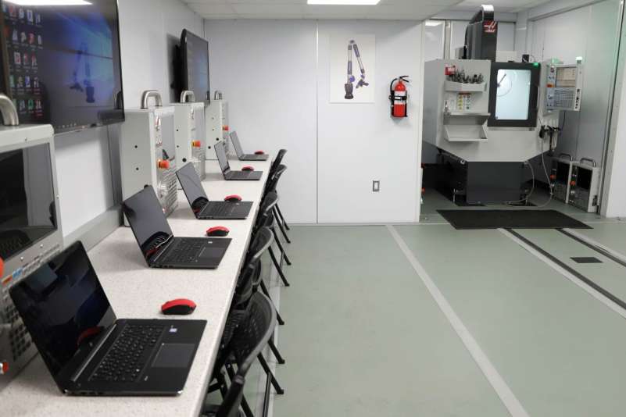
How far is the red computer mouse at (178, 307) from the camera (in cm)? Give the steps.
Endpoints: (161, 306), (196, 306)
Actual span ≈ 12.0 cm
Span in pixels = 196 - 161 = 35 px
Focal length ≈ 520 px
Distance from the camera = focal length · actual span / span in pixels = 520 · 12.0 / 35 = 178.3 cm
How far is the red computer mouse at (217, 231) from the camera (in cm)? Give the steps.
Endpoints: (206, 231), (229, 231)
Actual span ≈ 12.0 cm
Span in pixels = 229 - 206 = 23 px
Distance from the camera = focal length · actual span / span in pixels = 520 · 12.0 / 23 = 271.3 cm
